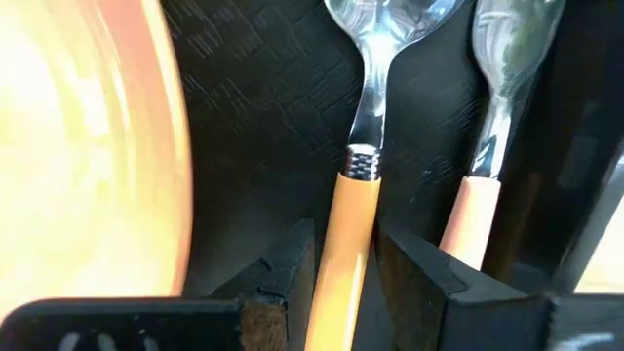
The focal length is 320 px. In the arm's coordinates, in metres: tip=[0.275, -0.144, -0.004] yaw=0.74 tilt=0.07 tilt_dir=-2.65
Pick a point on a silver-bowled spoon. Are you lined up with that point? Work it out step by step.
Silver-bowled spoon: pixel (353, 211)
Where the gripper would land: (349, 230)
Gap right in the image ≈ 0.000 m
Gap up in the image ≈ 0.012 m
Image right, in the arm's axes = (cos(yaw), sin(yaw)) = (cos(0.74), sin(0.74)) = (0.738, 0.674)
Image up, in the arm's axes = (-sin(yaw), cos(yaw)) = (-0.674, 0.738)
Move = gap right · image right + gap up · image up = 0.000 · (0.738, 0.674) + 0.012 · (-0.674, 0.738) = (-0.008, 0.009) m
Target = tip + move = (0.275, -0.144) + (-0.008, 0.009) = (0.267, -0.135) m
Length of the move = √((-0.008)² + 0.009²) = 0.012 m
Lined up (within 0.02 m)? 0.012 < 0.02, so yes
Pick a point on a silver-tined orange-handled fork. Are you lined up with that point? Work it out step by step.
Silver-tined orange-handled fork: pixel (472, 219)
Where the gripper would land: (349, 230)
Gap right in the image ≈ 0.037 m
Gap up in the image ≈ 0.009 m
Image right, in the arm's axes = (cos(yaw), sin(yaw)) = (cos(0.74), sin(0.74)) = (0.738, 0.674)
Image up, in the arm's axes = (-sin(yaw), cos(yaw)) = (-0.674, 0.738)
Move = gap right · image right + gap up · image up = 0.037 · (0.738, 0.674) + 0.009 · (-0.674, 0.738) = (0.021, 0.032) m
Target = tip + move = (0.275, -0.144) + (0.021, 0.032) = (0.296, -0.112) m
Length of the move = √(0.021² + 0.032²) = 0.038 m
Lined up (within 0.02 m)? 0.038 ≥ 0.02, so no
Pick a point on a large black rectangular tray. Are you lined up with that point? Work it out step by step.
Large black rectangular tray: pixel (253, 116)
Where the gripper would land: (349, 230)
Gap right in the image ≈ -0.031 m
Gap up in the image ≈ 0.039 m
Image right, in the arm's axes = (cos(yaw), sin(yaw)) = (cos(0.74), sin(0.74)) = (0.738, 0.674)
Image up, in the arm's axes = (-sin(yaw), cos(yaw)) = (-0.674, 0.738)
Move = gap right · image right + gap up · image up = -0.031 · (0.738, 0.674) + 0.039 · (-0.674, 0.738) = (-0.049, 0.008) m
Target = tip + move = (0.275, -0.144) + (-0.049, 0.008) = (0.226, -0.136) m
Length of the move = √((-0.049)² + 0.008²) = 0.050 m
Lined up (within 0.02 m)? 0.050 ≥ 0.02, so no
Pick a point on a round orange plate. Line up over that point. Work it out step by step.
Round orange plate: pixel (79, 146)
Where the gripper would land: (349, 230)
Gap right in the image ≈ -0.086 m
Gap up in the image ≈ 0.029 m
Image right, in the arm's axes = (cos(yaw), sin(yaw)) = (cos(0.74), sin(0.74)) = (0.738, 0.674)
Image up, in the arm's axes = (-sin(yaw), cos(yaw)) = (-0.674, 0.738)
Move = gap right · image right + gap up · image up = -0.086 · (0.738, 0.674) + 0.029 · (-0.674, 0.738) = (-0.083, -0.037) m
Target = tip + move = (0.275, -0.144) + (-0.083, -0.037) = (0.192, -0.181) m
Length of the move = √((-0.083)² + (-0.037)²) = 0.091 m
Lined up already (within 0.02 m)? 0.091 ≥ 0.02, so no
